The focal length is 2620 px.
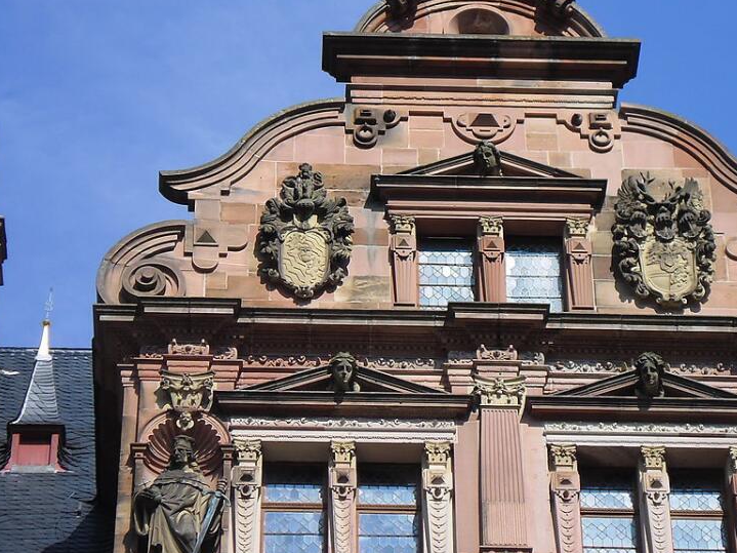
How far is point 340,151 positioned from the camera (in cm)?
3091

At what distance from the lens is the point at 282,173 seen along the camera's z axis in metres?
30.6

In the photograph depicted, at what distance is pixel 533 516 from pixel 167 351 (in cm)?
445

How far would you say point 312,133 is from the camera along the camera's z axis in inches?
1223

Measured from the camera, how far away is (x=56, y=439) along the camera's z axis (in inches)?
1323

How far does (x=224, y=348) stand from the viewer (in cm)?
2893

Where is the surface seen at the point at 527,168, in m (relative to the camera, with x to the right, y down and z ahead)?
(1.86, -1.26, 30.63)

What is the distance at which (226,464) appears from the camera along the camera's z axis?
27898mm

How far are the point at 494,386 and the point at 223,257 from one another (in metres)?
3.58

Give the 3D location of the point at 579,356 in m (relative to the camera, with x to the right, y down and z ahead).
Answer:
(2.34, 0.89, 29.06)

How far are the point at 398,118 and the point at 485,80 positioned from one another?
122cm

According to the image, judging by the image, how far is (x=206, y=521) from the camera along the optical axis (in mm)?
26993

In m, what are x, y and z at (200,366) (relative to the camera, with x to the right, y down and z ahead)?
(-1.84, 0.98, 28.76)

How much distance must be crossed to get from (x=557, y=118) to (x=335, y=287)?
380cm

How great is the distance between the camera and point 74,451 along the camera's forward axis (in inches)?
1337

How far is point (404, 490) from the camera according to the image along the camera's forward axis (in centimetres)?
2809

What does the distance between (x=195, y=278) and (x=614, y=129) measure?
5.44 metres

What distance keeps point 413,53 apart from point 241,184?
2.85m
